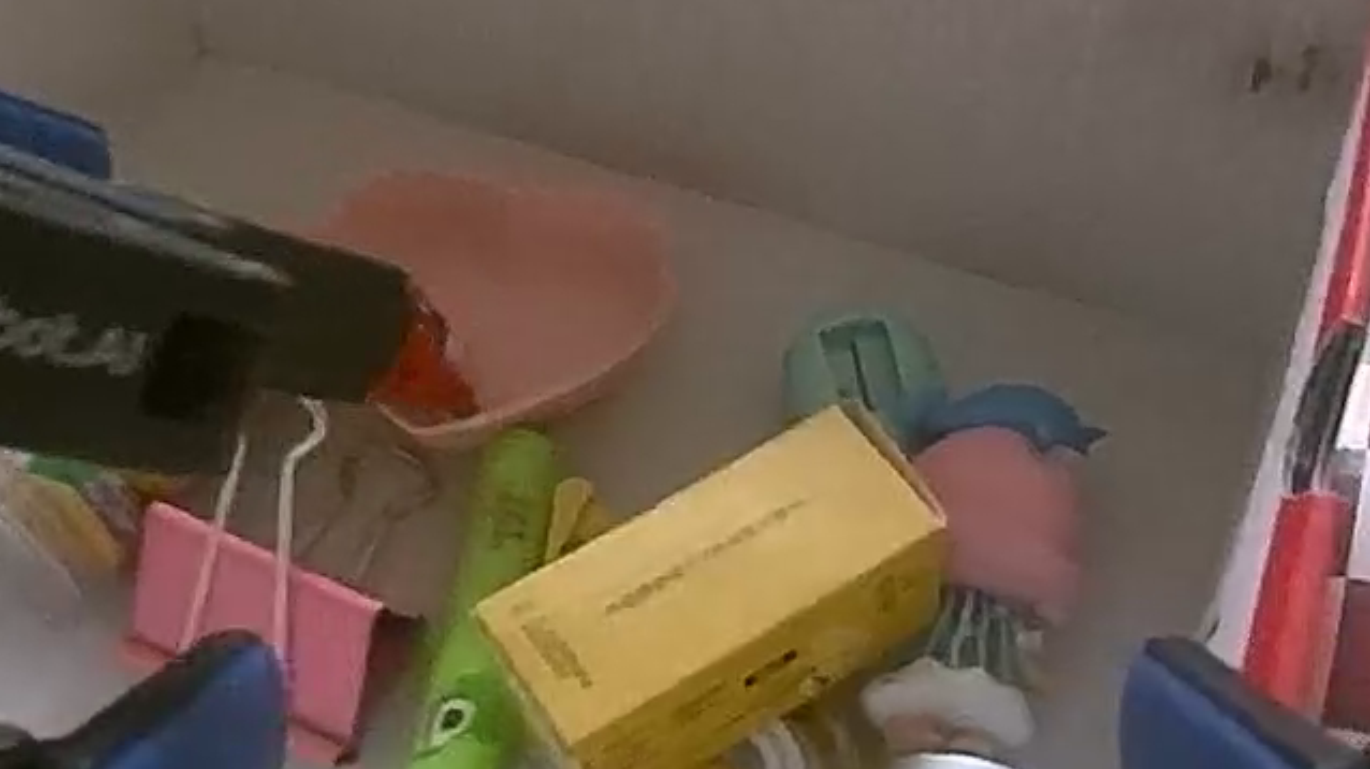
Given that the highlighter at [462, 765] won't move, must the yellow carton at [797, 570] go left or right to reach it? left
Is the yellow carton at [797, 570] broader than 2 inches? no
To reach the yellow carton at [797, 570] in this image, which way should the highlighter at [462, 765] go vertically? up
